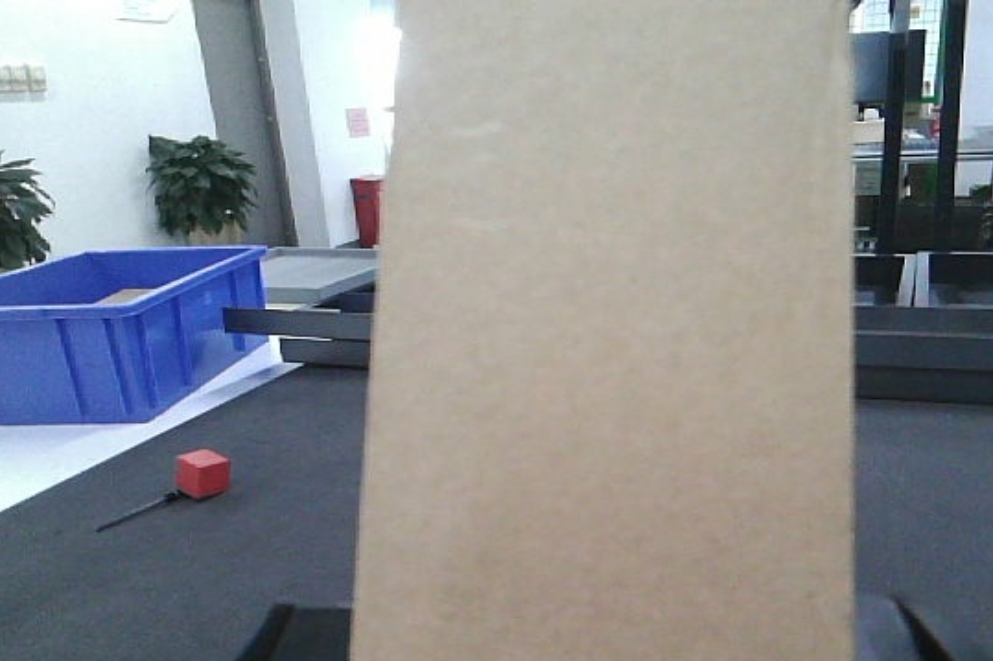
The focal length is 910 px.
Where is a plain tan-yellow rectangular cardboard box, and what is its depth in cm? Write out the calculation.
Position in the image: (608, 444)
Endpoints: (365, 441), (852, 441)
Size in the image = 852 - 365 = 487 px
Real size ~ 4.7 cm
Depth = focal length * real size / size in the image = 910 * 4.7 / 487 = 8.8 cm
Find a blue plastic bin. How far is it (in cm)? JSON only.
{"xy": [120, 332], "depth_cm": 112.2}
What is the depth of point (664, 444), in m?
0.086
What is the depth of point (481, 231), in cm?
8.9
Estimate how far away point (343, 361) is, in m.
1.300
